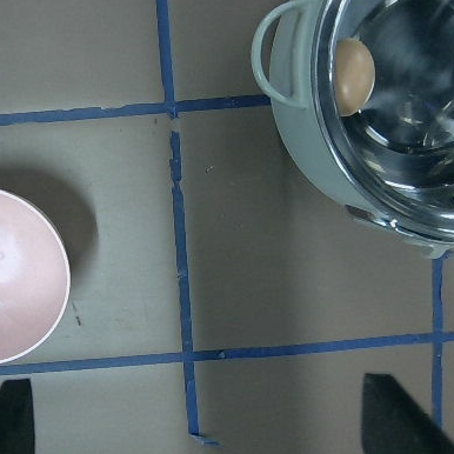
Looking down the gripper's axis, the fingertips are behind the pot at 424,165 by 30.4 cm.
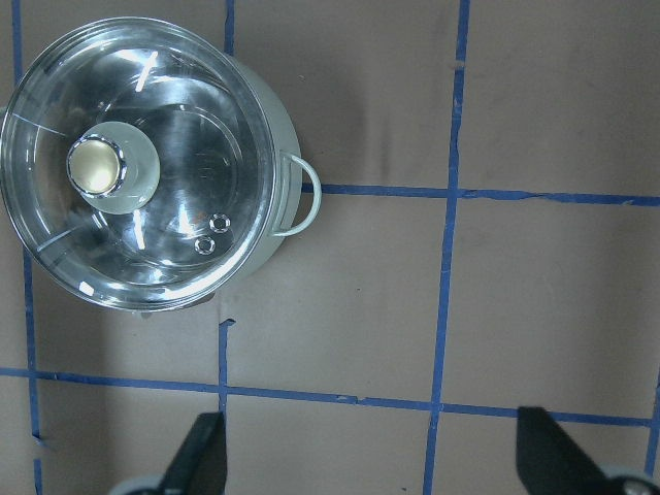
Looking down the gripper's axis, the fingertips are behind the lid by 21.0 cm.
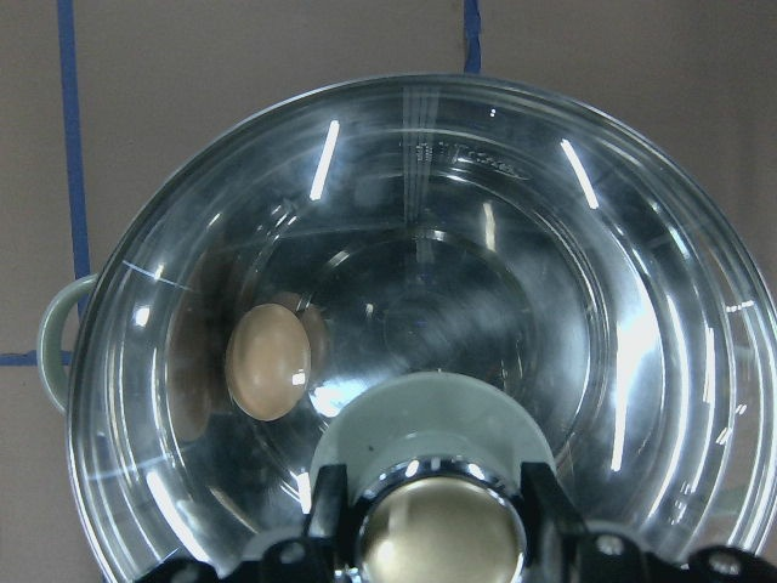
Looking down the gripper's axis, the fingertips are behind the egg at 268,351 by 11.7 cm.
